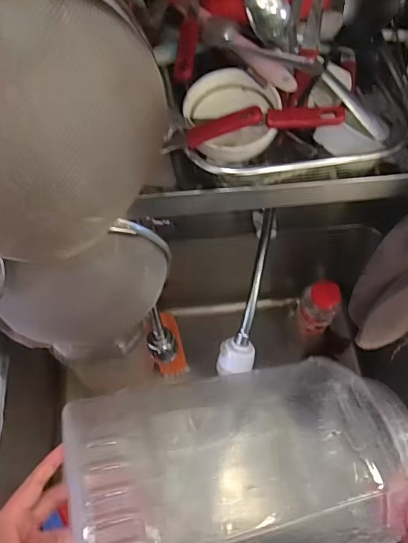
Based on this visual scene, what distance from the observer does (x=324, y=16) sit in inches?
17.60

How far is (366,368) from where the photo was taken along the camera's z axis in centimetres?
97.9

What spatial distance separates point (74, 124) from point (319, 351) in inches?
33.68

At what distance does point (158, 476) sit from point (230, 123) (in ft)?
0.957

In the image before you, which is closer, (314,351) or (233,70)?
(233,70)

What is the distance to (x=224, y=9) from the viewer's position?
16.94 inches

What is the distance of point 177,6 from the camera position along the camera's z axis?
42.8 cm

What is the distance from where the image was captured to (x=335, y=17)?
44.6 centimetres

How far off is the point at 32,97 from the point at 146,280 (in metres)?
0.231

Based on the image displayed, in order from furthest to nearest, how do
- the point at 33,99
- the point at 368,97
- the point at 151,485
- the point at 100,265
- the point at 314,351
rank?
the point at 314,351, the point at 368,97, the point at 100,265, the point at 151,485, the point at 33,99

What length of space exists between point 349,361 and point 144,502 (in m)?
0.771

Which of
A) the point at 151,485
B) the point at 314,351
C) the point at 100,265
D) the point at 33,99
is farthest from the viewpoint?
the point at 314,351

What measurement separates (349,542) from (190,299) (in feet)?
2.588

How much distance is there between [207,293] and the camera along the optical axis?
1.098 m

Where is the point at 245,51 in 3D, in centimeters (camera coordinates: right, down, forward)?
(3.7, -19.6, 38.7)

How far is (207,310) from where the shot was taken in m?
1.100

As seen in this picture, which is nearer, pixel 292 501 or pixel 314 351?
pixel 292 501

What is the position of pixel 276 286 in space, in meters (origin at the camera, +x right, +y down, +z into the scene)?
(0.183, 0.038, 1.091)

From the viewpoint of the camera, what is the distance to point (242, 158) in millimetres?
389

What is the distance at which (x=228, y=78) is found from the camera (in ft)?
1.324

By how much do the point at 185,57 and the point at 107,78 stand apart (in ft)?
0.408

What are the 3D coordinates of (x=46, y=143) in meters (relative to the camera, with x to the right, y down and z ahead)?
(-0.116, -0.095, 0.322)

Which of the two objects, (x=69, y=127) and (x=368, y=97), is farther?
(x=368, y=97)
